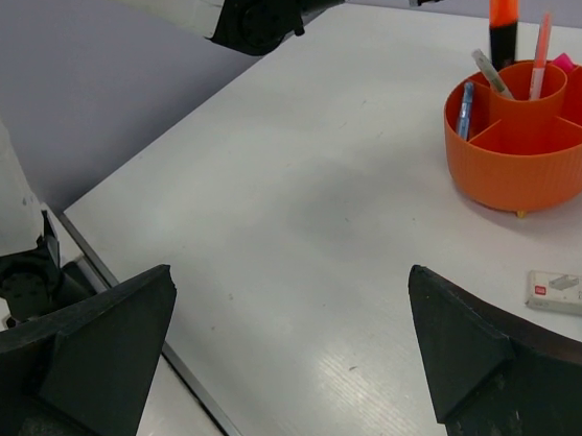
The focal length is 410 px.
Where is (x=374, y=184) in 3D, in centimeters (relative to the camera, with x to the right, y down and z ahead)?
(10.4, -4.2, 50.5)

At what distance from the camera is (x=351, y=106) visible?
24.60 inches

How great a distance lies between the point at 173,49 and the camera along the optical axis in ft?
2.481

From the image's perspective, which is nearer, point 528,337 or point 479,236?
point 528,337

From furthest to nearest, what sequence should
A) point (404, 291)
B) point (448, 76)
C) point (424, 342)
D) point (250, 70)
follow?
point (250, 70)
point (448, 76)
point (404, 291)
point (424, 342)

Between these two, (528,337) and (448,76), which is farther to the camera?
(448,76)

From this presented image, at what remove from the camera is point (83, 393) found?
0.300 feet

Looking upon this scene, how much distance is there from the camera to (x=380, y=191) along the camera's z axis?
0.494m

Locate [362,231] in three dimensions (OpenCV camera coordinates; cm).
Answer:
(8.1, 1.5, 46.4)

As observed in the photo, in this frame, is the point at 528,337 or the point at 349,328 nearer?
the point at 528,337

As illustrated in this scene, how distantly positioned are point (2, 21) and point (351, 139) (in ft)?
1.686

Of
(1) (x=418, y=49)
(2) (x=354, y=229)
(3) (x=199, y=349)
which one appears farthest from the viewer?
(1) (x=418, y=49)

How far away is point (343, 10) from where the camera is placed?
848 mm

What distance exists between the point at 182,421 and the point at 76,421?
331mm

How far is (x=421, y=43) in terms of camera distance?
67.9 centimetres

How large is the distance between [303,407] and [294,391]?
1.7 centimetres

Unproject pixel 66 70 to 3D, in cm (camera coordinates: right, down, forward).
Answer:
(-35.4, -23.3, 65.8)

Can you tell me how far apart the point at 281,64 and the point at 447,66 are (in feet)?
1.019

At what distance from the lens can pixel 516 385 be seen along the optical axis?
7.1 centimetres

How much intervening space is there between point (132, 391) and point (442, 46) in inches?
27.24

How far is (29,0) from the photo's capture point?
595 millimetres

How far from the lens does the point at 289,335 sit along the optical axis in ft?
1.342

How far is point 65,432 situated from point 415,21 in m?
0.807
